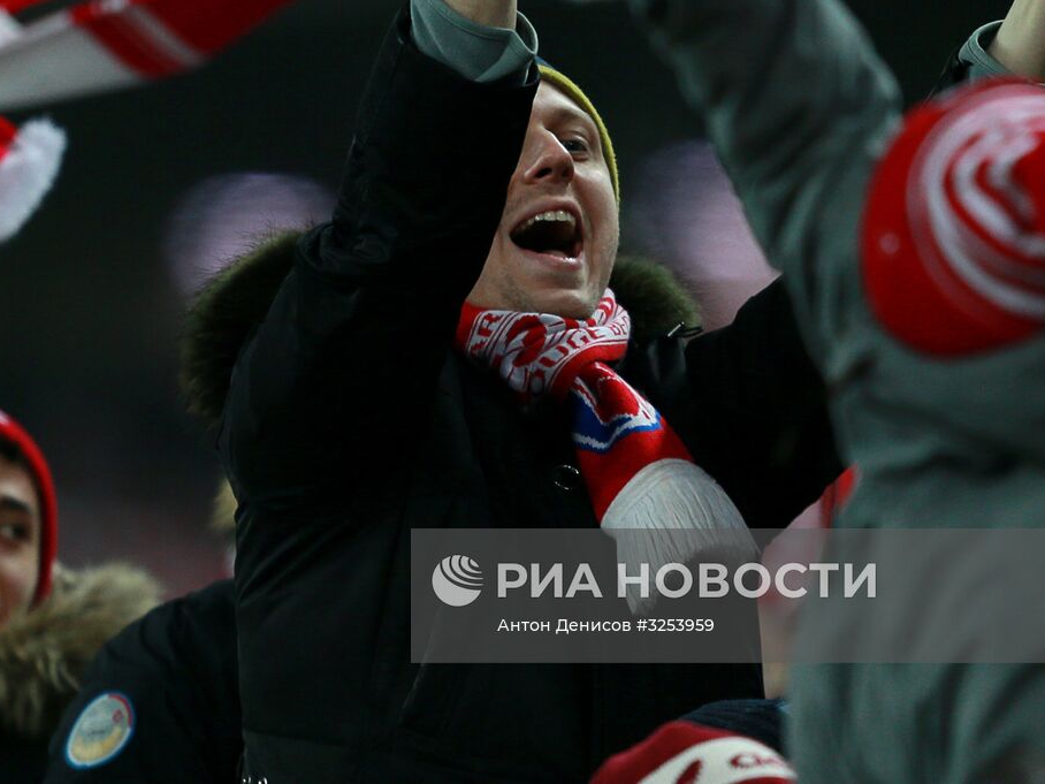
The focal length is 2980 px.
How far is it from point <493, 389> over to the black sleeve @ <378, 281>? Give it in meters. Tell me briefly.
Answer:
Looks like 0.36 m.
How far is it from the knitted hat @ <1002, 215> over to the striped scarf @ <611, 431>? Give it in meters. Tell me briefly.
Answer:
Looks like 0.91 m.
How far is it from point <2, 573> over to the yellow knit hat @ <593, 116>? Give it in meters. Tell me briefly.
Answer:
Looks like 1.44 m.
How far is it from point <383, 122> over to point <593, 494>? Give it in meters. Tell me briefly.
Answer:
Looks like 0.47 m.
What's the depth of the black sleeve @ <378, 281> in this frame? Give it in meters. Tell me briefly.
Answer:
Around 2.85 m.
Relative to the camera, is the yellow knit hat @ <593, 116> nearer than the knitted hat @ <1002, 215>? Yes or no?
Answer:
No
